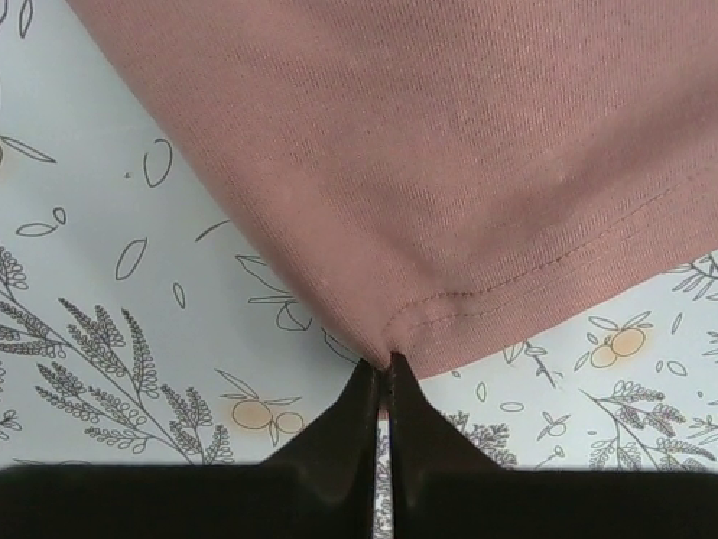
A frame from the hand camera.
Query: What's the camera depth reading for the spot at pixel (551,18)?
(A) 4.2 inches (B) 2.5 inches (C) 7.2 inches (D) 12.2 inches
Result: A
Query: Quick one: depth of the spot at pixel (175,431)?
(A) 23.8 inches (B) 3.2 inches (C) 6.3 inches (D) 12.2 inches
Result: C
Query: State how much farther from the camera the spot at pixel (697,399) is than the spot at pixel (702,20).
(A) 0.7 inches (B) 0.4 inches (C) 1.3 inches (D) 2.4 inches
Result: D
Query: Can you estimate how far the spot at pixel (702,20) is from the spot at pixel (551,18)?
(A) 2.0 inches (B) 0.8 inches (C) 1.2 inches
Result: C
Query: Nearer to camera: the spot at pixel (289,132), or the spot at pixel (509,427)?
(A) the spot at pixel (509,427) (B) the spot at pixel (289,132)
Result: B
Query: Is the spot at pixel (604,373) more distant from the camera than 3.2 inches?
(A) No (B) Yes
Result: B
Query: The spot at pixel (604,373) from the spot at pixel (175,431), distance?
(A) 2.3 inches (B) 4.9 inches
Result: B
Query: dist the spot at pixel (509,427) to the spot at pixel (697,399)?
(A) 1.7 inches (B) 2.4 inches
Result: B
